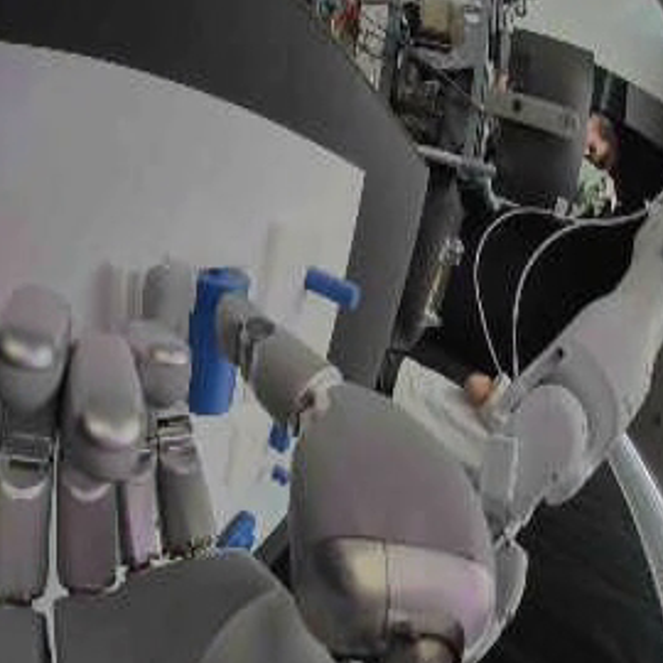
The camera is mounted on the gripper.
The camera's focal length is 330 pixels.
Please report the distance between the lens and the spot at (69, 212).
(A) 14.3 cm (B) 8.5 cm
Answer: (B)
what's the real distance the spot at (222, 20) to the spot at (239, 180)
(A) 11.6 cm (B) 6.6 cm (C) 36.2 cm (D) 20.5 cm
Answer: (B)
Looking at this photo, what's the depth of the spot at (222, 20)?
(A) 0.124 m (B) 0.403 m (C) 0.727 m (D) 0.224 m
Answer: (A)
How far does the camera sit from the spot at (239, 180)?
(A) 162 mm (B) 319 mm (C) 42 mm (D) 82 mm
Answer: (A)
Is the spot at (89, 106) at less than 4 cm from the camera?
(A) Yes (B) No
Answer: (B)
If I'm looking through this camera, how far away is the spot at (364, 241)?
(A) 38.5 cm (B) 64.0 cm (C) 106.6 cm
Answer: (A)
